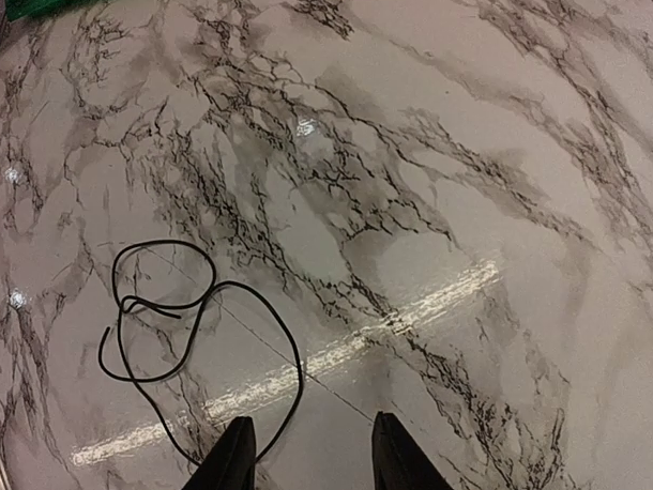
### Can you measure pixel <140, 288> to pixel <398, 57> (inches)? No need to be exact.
About 8 inches

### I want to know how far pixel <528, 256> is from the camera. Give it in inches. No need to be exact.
About 7 inches

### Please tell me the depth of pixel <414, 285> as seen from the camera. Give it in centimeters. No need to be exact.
About 17 centimeters

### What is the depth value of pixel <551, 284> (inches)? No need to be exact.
About 6 inches

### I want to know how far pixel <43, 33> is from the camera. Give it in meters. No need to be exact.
About 0.32 meters

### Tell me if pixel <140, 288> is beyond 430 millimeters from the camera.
No

